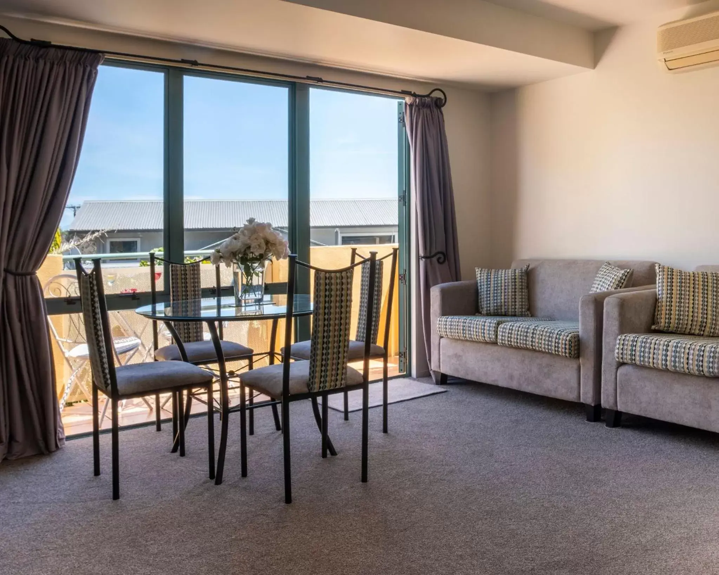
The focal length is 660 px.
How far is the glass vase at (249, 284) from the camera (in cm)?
334.8
